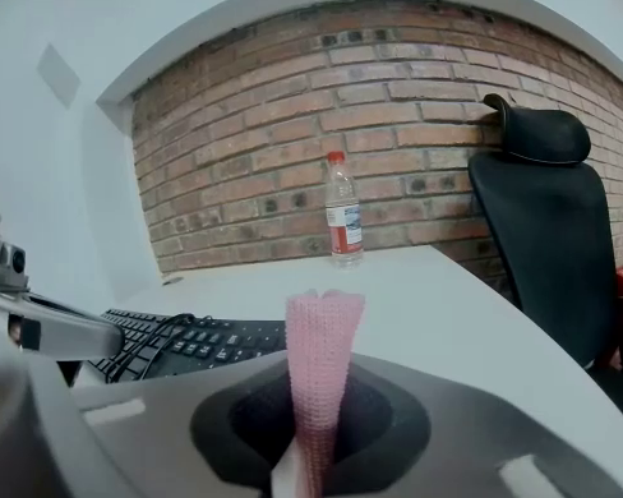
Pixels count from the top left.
Question: depth from camera for pixel <469, 248>
Answer: roughly 41.9 cm

Question: How far from the camera would you say pixel <295, 194> is?
Answer: roughly 47.3 cm

Question: Pixel <166, 123> or pixel <296, 358>, farther from camera?
Answer: pixel <166, 123>

Question: distance pixel <183, 336> and pixel <469, 248>
Answer: roughly 61.5 cm

Question: How far apart are pixel <295, 194> and pixel <296, 358> in real space, point to point?
Answer: roughly 44.2 cm

